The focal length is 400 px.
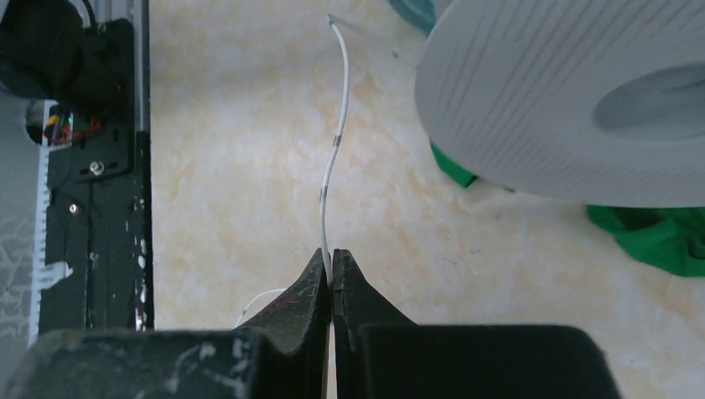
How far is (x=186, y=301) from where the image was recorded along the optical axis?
37.8cm

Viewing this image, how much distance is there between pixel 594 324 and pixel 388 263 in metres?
0.17

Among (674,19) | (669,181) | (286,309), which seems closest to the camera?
(286,309)

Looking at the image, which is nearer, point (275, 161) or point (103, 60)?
point (275, 161)

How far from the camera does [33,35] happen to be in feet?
1.05

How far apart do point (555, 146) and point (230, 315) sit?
1.013 feet

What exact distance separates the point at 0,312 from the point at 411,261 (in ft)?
1.39

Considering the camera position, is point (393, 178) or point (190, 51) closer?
point (393, 178)

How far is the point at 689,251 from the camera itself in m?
0.30

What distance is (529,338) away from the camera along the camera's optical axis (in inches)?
1.32

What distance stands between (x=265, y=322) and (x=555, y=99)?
5.34 inches

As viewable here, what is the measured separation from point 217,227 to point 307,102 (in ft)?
0.52

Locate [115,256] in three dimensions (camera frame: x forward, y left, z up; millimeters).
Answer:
(398, 244, -59)

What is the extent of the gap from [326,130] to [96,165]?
0.823ft

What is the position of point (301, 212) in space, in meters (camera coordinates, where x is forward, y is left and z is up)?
(0.382, 0.050, -0.013)

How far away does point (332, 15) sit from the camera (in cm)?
42.6

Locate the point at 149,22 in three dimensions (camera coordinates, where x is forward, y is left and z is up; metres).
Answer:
(0.471, 0.246, 0.215)

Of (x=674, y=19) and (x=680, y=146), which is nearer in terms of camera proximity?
(x=674, y=19)

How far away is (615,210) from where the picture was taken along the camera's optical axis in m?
0.32

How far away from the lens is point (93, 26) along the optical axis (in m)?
0.46

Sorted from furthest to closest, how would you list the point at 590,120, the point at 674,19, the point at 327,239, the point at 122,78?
the point at 122,78
the point at 327,239
the point at 590,120
the point at 674,19

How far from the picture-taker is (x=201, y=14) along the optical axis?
461 mm

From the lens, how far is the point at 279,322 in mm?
79
